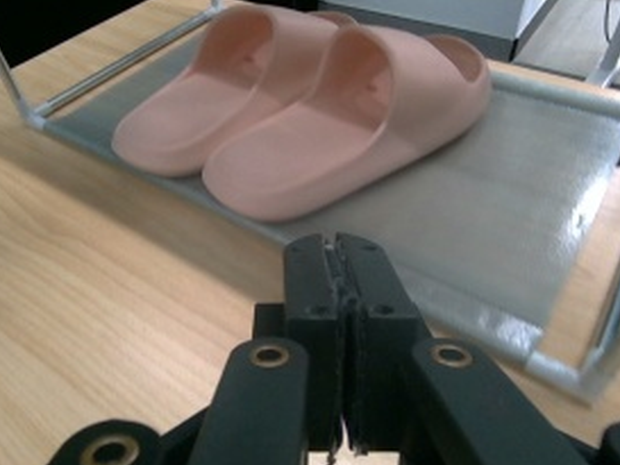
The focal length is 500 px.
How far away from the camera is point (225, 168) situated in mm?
334

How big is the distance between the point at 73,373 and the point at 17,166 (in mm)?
220

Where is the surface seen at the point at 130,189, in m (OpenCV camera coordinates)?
(-0.138, -0.033, 0.375)

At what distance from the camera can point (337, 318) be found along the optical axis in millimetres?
79

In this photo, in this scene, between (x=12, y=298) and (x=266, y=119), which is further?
(x=266, y=119)

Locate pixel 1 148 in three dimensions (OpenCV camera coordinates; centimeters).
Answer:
(-27.2, -7.4, 42.2)

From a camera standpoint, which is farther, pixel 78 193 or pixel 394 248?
pixel 78 193

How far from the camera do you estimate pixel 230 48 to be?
440mm

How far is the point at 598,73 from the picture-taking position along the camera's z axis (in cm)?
155.0

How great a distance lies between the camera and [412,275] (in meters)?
0.30

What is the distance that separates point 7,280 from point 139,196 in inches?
4.19

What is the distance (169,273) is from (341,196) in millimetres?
127

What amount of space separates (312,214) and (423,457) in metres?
0.28

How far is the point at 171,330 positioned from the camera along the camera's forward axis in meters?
0.29

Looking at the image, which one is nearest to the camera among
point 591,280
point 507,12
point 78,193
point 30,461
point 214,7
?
point 30,461

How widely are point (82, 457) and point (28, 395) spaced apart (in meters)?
0.25

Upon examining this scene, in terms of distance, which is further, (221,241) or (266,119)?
(266,119)

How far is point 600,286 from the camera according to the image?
295mm

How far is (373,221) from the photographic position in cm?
33.6

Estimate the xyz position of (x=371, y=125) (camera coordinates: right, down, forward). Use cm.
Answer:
(4.5, -7.8, 36.8)

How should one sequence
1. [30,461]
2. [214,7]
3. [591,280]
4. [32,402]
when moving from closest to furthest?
[30,461], [32,402], [591,280], [214,7]

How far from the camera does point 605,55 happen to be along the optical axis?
1546 millimetres

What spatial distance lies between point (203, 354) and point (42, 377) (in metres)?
0.09
